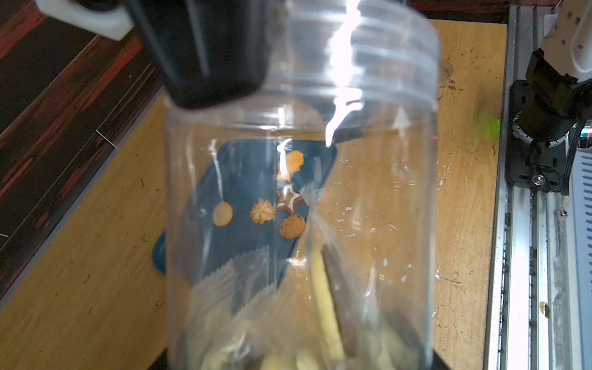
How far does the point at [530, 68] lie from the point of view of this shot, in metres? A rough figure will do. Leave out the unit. 0.35
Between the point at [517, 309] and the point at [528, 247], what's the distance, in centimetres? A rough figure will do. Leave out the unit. 8
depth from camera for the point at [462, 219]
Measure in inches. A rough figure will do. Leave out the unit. 16
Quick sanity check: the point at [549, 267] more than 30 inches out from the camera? no
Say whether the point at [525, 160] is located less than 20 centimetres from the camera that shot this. no
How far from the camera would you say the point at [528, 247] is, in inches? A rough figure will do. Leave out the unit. 14
